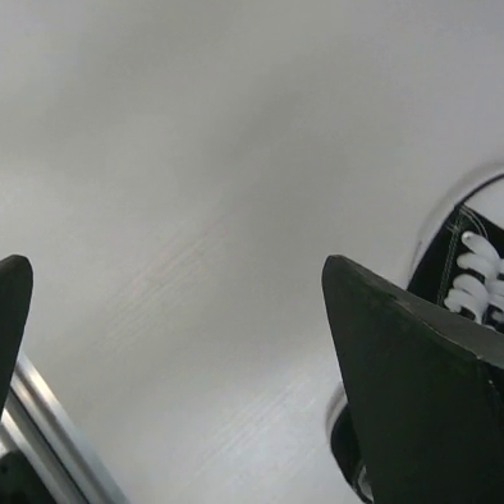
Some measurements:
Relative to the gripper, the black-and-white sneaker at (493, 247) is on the right.
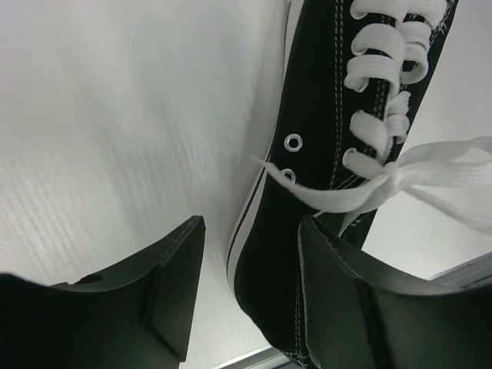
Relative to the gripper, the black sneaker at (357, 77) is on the right.
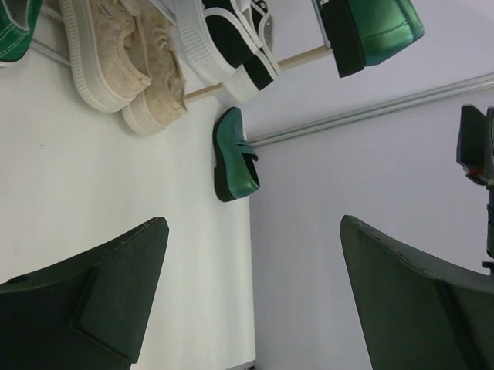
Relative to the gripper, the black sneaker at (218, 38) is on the left.
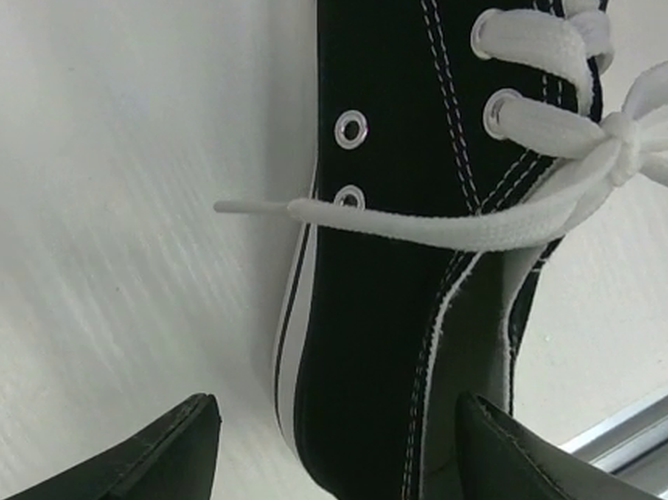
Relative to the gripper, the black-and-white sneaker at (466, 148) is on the right.
